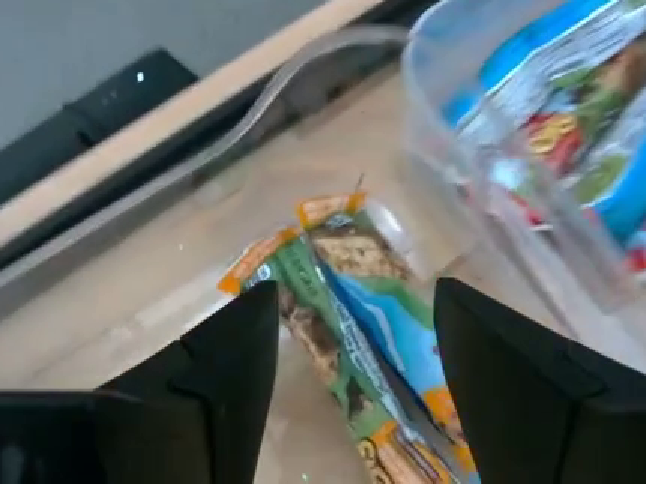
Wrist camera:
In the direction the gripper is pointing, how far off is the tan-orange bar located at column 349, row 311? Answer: approx. 6.6 cm
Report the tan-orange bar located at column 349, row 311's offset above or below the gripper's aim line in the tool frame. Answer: 4.2 cm down
